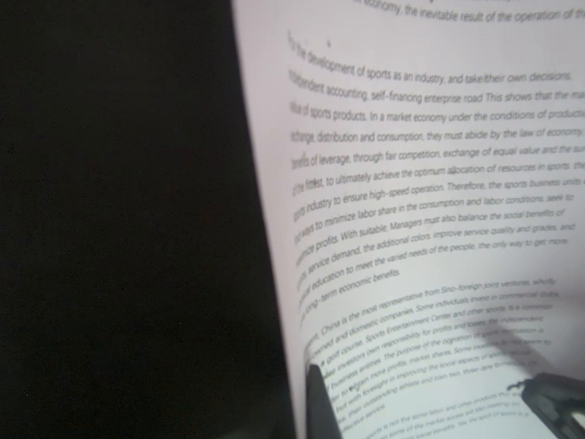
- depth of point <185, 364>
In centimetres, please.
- about 7.5cm
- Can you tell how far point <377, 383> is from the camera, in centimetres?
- about 11.5cm
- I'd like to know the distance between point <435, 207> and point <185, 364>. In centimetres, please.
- about 9.9cm
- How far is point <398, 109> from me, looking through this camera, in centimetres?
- about 9.1cm
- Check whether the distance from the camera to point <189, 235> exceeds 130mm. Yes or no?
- no
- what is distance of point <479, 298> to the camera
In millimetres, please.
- about 120mm
